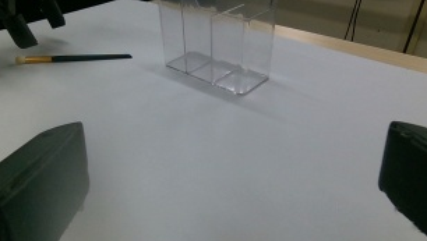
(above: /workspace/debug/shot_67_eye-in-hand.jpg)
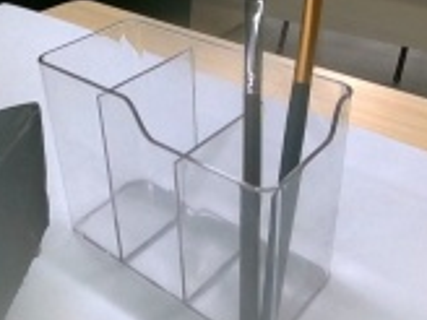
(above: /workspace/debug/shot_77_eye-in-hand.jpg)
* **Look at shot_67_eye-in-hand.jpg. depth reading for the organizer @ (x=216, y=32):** 30.7 cm
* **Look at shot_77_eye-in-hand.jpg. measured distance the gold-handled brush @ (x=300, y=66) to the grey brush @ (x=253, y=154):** 4.2 cm
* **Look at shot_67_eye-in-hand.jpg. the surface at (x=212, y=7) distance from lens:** 35.4 cm
